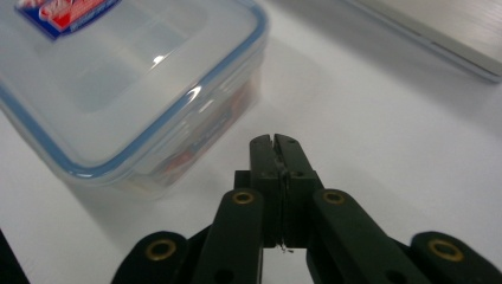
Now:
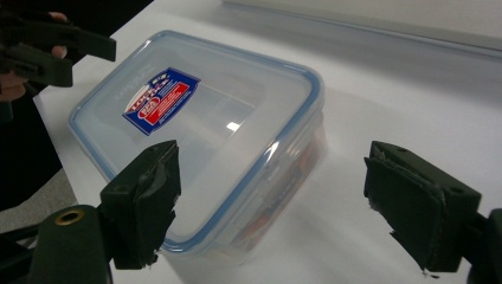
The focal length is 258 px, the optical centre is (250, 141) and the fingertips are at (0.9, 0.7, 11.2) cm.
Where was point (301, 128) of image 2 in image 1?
[239, 64]
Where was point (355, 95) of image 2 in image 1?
[296, 47]
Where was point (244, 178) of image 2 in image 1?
[173, 106]
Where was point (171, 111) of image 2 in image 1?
[88, 17]
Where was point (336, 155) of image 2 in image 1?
[268, 104]
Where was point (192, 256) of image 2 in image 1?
[103, 183]
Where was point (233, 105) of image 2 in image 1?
[162, 31]
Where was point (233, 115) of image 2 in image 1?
[161, 42]
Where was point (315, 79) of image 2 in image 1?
[262, 17]
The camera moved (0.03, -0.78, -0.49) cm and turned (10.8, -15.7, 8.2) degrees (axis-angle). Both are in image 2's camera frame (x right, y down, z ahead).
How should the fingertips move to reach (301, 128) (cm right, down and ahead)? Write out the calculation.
Match in image 1: (239, 64)
Lens distortion: small
Without the rotation = (239, 64) rotated by (-10.8, 15.7, -8.2) degrees = (302, 111)
Parallax in y = 111 − 128 = -17 px
Pixels from centre = 111 − 141 = -30 px
Depth = (focal length × move down − pixels from centre × move ahead) ÷ parallax = (258 × (-0.78) − (-30) × (-0.49)) ÷ (-17) = (-201.24 − 14.7) ÷ (-17) = -215.94 ÷ (-17) = 12.7 cm
Right of the camera = (x − centre x) × depth ÷ focal length = (301 − 250) × 12.7 ÷ 258 = 2.5 cm
Down from the camera = (y − centre y) × depth ÷ focal length = (128 − 141) × 12.7 ÷ 258 = -0.6 cm
From the fingertips = (right, down, depth) − fingertips = (2.5, -0.6, 12.7) − (0.9, 0.7, 11.2) = (1.6, -1.3, 1.5) cm
If I closed now, would that point be between the fingertips? no
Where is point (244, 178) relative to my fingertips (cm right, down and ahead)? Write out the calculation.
Match in image 1: (173, 106)
Lens distortion: small
Without the rotation = (173, 106) rotated by (-10.8, 15.7, -8.2) degrees = (245, 161)
Parallax in y = 161 − 178 = -17 px
Pixels from centre = 161 − 141 = 20 px
Depth = (focal length × move down − pixels from centre × move ahead) ÷ parallax = (258 × (-0.78) − 20 × (-0.49)) ÷ (-17) = (-201.24 − (-9.8)) ÷ (-17) = -191.44 ÷ (-17) = 11.3 cm
Right of the camera = (x − centre x) × depth ÷ focal length = (244 − 250) × 11.3 ÷ 258 = -0.3 cm
Down from the camera = (y − centre y) × depth ÷ focal length = (178 − 141) × 11.3 ÷ 258 = 1.6 cm
From the fingertips = (right, down, depth) − fingertips = (-0.3, 1.6, 11.3) − (0.9, 0.7, 11.2) = (-1.2, 0.9, 0.1) cm
If I closed now, would that point be between the fingertips? yes
